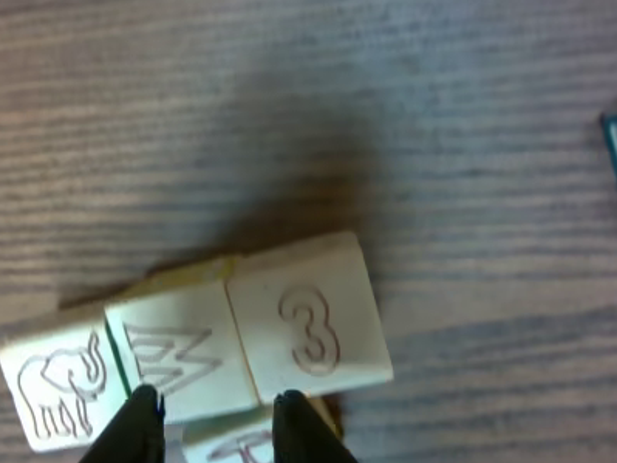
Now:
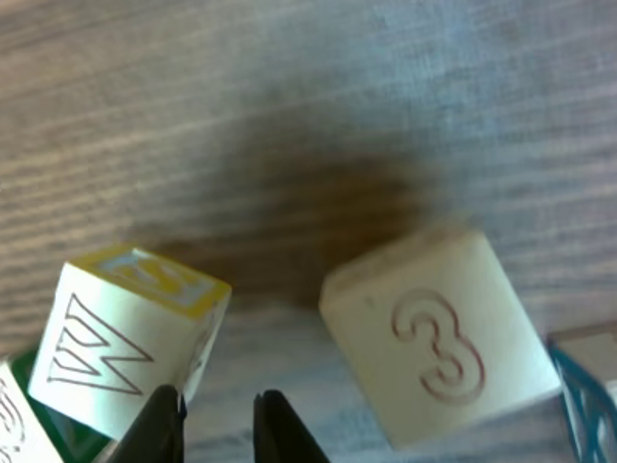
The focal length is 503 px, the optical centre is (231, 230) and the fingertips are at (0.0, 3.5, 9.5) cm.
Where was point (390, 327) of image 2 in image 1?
[277, 308]
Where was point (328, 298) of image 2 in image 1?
[237, 276]
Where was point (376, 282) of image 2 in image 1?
[274, 272]
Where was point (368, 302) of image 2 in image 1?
[265, 286]
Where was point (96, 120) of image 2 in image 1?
[57, 89]
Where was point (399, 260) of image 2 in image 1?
[299, 257]
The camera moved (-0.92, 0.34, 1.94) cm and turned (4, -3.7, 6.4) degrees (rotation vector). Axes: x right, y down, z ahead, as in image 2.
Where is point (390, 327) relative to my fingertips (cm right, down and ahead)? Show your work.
Same point in image 1: (277, 308)
Lens distortion: small
Without the rotation = (277, 308) rotated by (-4, 3.7, -6.4) degrees = (321, 338)
Parallax in x = 321 - 390 = -69 px
Pixels from centre = 321 - 231 = 90 px
Depth = (focal length * move right - pixels from centre * move ahead) / parallax = (503 * (-0.92) - 90 * 1.94) / (-69) = (-462.76 - 174.6) / (-69) = -637.36 / (-69) = 9.2 cm
Right of the camera = (x - centre x) * depth / focal length = (390 - 231) * 9.2 / 503 = 2.9 cm
Down from the camera = (y - centre y) * depth / focal length = (327 - 230) * 9.2 / 503 = 1.8 cm
Offset = (right, down, depth) - fingertips = (2.9, 1.8, 9.2) - (0.0, 3.5, 9.5) = (2.9, -1.7, -0.3) cm
Between the fingers? maybe
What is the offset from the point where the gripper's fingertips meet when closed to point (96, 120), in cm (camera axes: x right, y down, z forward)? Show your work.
Same point in image 1: (57, 89)
Lens distortion: small
Without the rotation = (57, 89) rotated by (-4, 3.7, -6.4) degrees = (83, 146)
Parallax in y = 146 - 120 = 26 px
Pixels from centre = 146 - 230 = -84 px
Depth = (focal length * move down - pixels from centre * move ahead) / parallax = (503 * 0.34 - (-84) * 1.94) / 26 = (171.02 - (-162.96)) / 26 = 333.98 / 26 = 12.8 cm
Right of the camera = (x - centre x) * depth / focal length = (96 - 231) * 12.8 / 503 = -3.4 cm
Down from the camera = (y - centre y) * depth / focal length = (120 - 230) * 12.8 / 503 = -2.8 cm
Offset = (right, down, depth) - fingertips = (-3.4, -2.8, 12.8) - (0.0, 3.5, 9.5) = (-3.4, -6.3, 3.3) cm
Between the fingers? no
